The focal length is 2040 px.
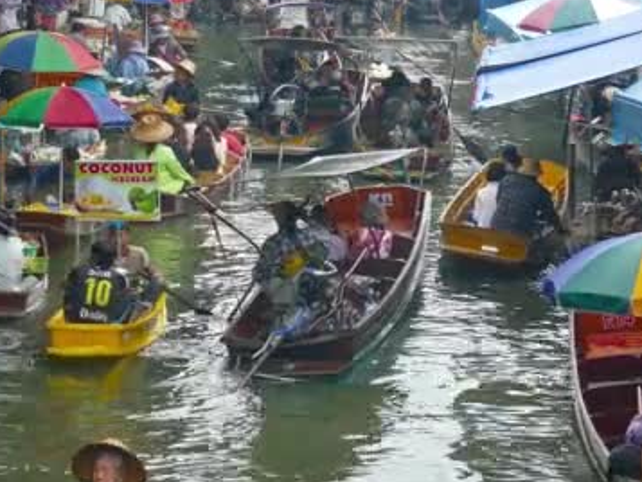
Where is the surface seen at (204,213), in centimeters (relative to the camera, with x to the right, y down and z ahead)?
(-146, -35, 2535)

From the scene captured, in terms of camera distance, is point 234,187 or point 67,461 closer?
point 67,461

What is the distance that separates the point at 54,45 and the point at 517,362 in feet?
23.2

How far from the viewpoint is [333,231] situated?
20695 mm

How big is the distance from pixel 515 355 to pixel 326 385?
8.20ft

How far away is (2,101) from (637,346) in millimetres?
11123

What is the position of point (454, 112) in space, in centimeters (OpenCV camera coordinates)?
(234, -226, 3601)

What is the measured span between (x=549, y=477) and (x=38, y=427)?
4.12 m

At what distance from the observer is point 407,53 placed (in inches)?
1672

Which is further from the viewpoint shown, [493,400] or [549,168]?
[549,168]

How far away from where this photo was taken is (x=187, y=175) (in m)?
23.9

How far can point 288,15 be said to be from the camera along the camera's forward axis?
4747cm

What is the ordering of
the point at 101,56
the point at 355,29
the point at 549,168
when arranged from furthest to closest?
1. the point at 355,29
2. the point at 101,56
3. the point at 549,168

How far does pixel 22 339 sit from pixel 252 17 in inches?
1161

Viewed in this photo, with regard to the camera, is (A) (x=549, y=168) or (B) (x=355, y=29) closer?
(A) (x=549, y=168)

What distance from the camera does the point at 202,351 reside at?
18935 mm

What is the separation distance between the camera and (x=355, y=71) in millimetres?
31278

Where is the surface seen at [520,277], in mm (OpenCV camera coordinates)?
(2196, 406, 22545)

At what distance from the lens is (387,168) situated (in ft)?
89.3

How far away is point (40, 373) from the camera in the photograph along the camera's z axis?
17.8 metres

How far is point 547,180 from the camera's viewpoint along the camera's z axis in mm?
24777

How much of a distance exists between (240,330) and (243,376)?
56 cm

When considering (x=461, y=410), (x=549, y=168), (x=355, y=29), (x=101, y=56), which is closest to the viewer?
(x=461, y=410)
